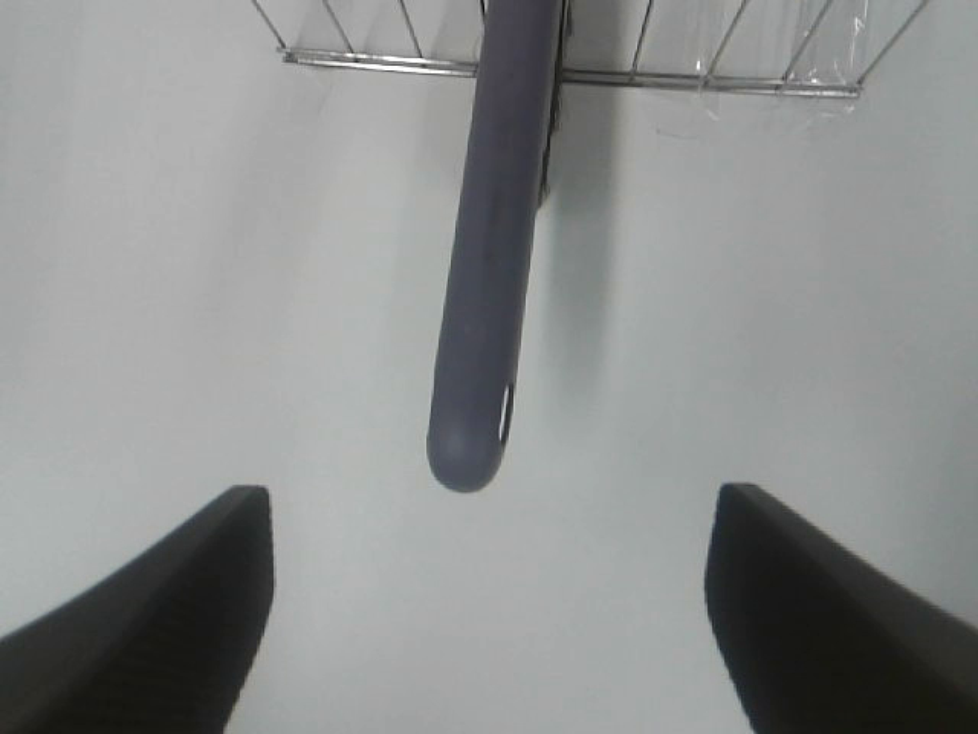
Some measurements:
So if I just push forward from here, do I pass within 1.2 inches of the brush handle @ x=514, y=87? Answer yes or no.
No.

